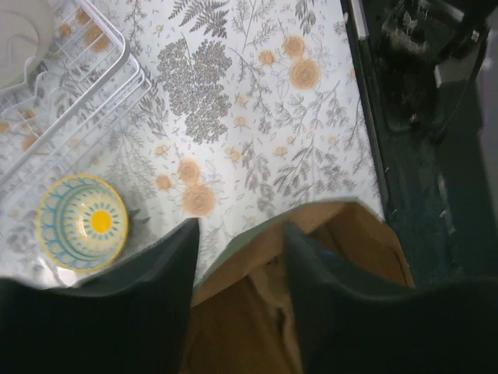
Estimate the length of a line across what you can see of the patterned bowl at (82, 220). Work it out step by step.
Physical size ≈ 12.1 cm
Edges: (82, 174), (82, 271)
Size in the image = 271 − 174 = 97 px
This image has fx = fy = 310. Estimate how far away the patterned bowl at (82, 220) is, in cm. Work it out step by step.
Depth = focal length × physical size / size in the image = 310 × 12.1 / 97 = 38.7 cm
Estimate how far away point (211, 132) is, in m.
0.418
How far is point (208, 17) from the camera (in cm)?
42.2
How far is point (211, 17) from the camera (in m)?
0.422
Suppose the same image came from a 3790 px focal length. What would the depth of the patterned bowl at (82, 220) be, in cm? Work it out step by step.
Depth = focal length × physical size / size in the image = 3790 × 12.1 / 97 = 472.8 cm
